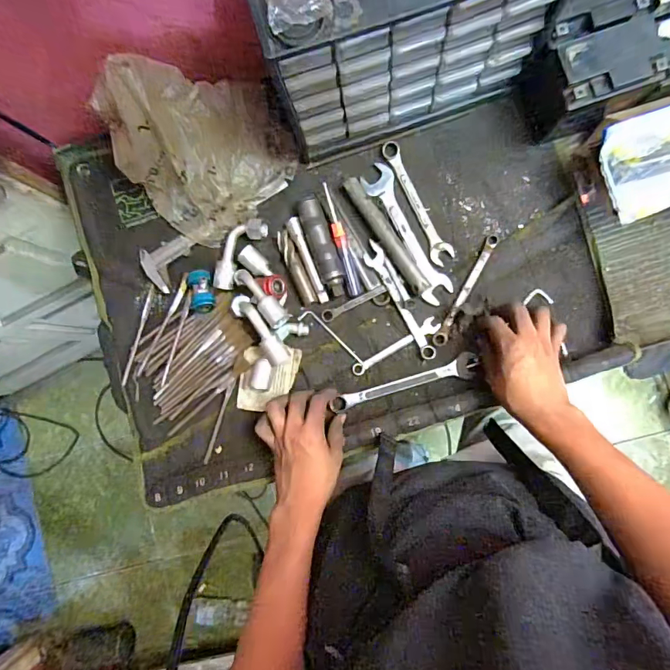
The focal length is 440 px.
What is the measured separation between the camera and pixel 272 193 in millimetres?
595

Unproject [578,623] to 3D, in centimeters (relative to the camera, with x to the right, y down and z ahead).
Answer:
(15.3, 18.1, 27.8)

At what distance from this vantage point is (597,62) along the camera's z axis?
1.571 ft

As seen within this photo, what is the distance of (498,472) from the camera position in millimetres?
481

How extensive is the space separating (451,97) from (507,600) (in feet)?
1.768

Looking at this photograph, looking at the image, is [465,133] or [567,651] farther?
[465,133]

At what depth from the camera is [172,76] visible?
0.521m

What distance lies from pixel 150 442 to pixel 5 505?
1120mm

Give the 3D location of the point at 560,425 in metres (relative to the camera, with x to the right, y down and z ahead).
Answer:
(0.232, 0.093, 0.454)

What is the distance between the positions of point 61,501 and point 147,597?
15.53 inches

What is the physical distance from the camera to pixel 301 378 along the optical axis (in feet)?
1.919

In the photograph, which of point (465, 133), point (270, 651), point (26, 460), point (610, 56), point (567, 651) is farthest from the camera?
point (26, 460)

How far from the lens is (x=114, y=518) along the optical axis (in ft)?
4.638

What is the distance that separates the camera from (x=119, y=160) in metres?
0.548

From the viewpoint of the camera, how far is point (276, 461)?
0.525 meters

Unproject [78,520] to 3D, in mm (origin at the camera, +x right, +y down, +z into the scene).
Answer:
(-806, 583, 1386)

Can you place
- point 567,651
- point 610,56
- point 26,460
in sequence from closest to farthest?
1. point 567,651
2. point 610,56
3. point 26,460

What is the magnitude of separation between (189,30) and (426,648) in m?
0.624

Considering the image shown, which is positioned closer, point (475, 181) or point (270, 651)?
point (270, 651)

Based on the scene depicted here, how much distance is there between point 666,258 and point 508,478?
1.166 feet

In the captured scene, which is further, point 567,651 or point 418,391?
point 418,391

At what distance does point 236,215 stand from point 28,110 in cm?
27.9

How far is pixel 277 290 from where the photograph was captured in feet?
1.868
